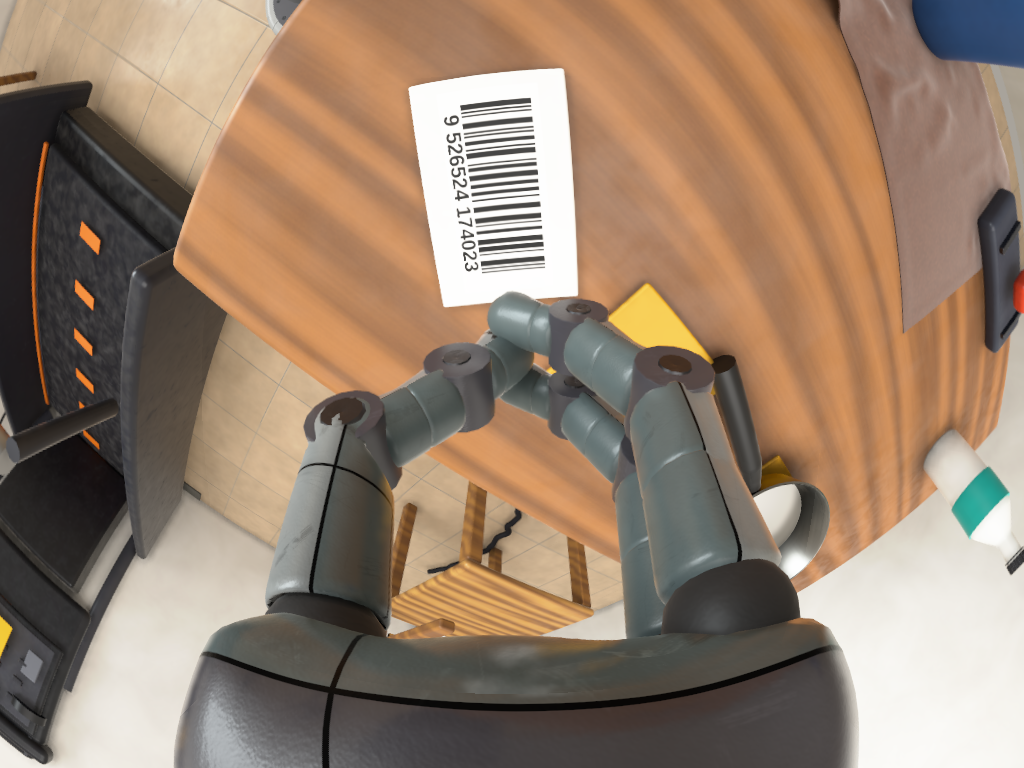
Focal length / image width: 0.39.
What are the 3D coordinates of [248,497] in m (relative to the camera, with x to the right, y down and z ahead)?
(-1.234, 0.532, 1.513)

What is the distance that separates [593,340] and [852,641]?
5.972 feet

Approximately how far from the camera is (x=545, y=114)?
16.7 centimetres

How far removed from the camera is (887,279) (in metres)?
0.203

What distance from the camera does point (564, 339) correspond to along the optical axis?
99 millimetres

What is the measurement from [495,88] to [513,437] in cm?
22.9

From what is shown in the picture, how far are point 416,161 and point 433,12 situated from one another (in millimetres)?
87

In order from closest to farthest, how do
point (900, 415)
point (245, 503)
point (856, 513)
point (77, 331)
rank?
1. point (900, 415)
2. point (856, 513)
3. point (77, 331)
4. point (245, 503)

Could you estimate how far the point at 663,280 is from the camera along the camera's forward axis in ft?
0.721

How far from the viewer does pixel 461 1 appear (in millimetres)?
133

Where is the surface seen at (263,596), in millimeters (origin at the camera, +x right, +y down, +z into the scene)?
(-1265, 1082, 1530)

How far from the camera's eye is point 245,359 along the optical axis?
1.094 metres

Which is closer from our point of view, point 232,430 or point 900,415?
point 900,415

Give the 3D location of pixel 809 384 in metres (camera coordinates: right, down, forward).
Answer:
(0.243, 0.000, 0.259)

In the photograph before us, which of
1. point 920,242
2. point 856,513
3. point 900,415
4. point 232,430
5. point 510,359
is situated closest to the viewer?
point 510,359

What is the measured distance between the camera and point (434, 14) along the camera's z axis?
137mm

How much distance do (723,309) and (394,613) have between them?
1.265 meters

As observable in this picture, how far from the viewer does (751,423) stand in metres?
0.248

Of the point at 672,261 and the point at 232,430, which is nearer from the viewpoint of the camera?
the point at 672,261

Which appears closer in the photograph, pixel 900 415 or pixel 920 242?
pixel 920 242

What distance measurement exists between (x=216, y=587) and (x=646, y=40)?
227.4cm

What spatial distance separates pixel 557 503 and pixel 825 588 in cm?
166.7

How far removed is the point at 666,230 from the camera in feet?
0.664
